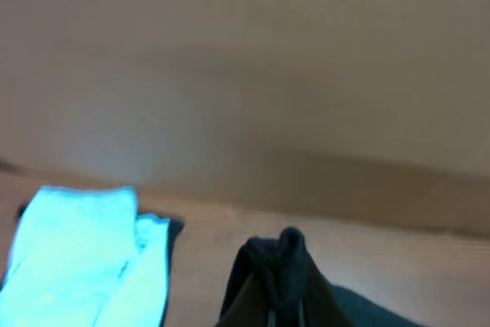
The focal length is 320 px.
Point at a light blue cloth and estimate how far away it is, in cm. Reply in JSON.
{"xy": [87, 277], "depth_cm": 45.9}
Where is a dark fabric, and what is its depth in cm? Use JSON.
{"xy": [277, 281], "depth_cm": 7.2}
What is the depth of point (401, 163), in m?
0.421
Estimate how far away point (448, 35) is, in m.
0.260
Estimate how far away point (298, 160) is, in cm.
43.5
